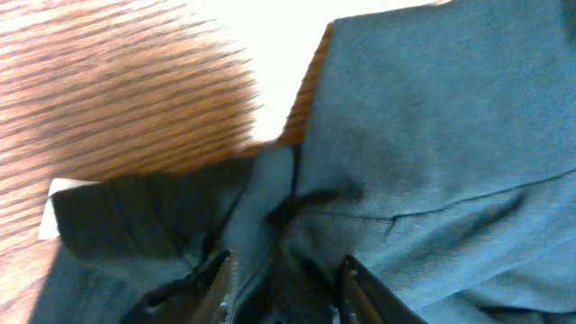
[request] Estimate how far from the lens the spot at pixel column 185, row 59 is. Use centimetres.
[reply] 10.9 centimetres
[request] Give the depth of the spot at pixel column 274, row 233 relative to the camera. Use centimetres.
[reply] 11.7 centimetres
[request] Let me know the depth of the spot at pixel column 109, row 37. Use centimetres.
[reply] 10.2 centimetres
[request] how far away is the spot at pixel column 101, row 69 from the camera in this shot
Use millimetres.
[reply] 105 millimetres
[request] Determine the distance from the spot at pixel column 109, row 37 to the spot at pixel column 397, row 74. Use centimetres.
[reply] 10.8 centimetres
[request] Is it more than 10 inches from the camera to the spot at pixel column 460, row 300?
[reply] no
